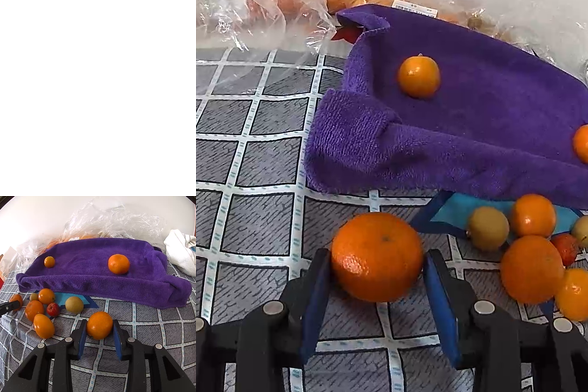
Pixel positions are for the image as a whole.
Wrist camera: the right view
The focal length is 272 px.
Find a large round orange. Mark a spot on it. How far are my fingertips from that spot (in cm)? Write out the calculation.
Where the fingertips would meet: pixel (377, 258), depth ≈ 13.1 cm
Large round orange: pixel (377, 257), depth ≈ 10.3 cm
Forward = object depth - fingertip depth = 10.3 - 13.1 = -2.8 cm
Right of the fingertips ≈ 0.0 cm
Down from the fingertips ≈ -0.8 cm
Straight-line distance = √(forward² + right² + down²) = √((-2.8)² + 0.0² + (-0.8)²) = 2.9 cm
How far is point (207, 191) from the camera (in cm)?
13.0
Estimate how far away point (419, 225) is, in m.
0.15
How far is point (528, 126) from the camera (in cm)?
23.0
